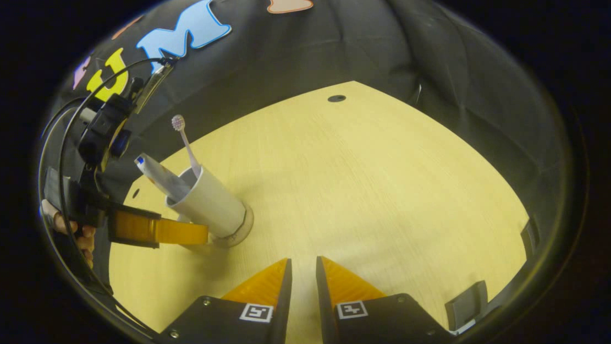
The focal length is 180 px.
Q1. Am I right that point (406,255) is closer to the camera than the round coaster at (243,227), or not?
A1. Yes.

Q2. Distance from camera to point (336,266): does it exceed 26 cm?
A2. No.

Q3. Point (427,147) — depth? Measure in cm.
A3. 27 cm.

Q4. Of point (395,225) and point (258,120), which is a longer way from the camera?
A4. Point (258,120).

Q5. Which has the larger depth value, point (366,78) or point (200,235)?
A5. Point (366,78).

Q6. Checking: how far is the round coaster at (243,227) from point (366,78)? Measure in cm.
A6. 63 cm.

